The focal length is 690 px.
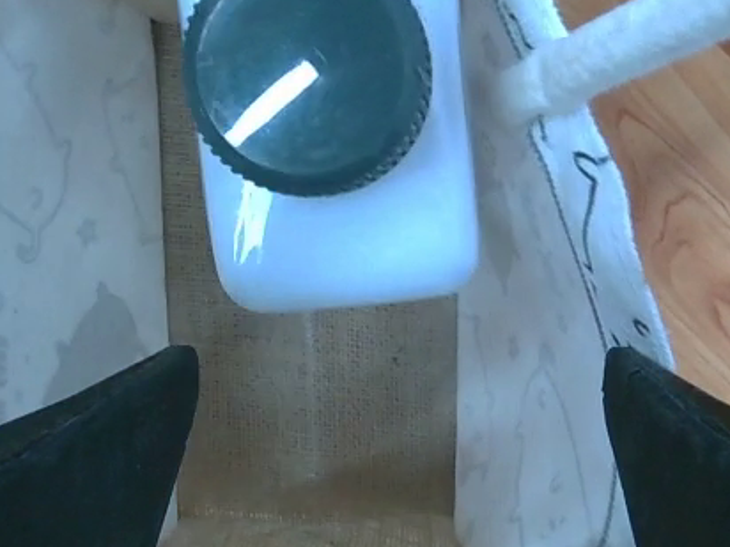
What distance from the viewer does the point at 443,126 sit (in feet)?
0.36

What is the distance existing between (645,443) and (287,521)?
20.6cm

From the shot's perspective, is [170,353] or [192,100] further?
[170,353]

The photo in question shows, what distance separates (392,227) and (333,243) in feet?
0.03

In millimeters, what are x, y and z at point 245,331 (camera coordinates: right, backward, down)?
(-48, -287, 24)

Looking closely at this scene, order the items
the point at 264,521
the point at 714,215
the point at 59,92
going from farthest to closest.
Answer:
the point at 264,521
the point at 714,215
the point at 59,92

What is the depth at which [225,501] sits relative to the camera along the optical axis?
0.30 meters

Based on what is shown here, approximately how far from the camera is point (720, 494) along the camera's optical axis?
0.09 metres

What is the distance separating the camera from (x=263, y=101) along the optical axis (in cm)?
9.7

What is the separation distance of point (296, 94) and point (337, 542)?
0.20 meters

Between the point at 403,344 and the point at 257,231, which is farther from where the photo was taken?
the point at 403,344

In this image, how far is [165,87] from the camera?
275 millimetres

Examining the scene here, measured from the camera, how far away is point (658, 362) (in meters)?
0.13

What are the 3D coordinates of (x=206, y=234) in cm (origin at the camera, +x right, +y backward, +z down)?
(-6.3, -28.3, -1.6)

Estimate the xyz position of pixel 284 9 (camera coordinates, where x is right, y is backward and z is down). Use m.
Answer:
(-0.011, -0.095, -0.036)

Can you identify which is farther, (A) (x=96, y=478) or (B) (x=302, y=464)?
(B) (x=302, y=464)

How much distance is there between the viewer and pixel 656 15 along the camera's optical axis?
0.346 feet

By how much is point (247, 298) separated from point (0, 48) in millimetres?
110

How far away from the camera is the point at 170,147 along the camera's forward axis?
27.9cm

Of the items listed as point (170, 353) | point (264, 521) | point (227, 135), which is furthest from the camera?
point (264, 521)

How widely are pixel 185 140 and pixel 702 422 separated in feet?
0.76

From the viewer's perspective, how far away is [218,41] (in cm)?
9.7

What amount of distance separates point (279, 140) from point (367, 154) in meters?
0.01
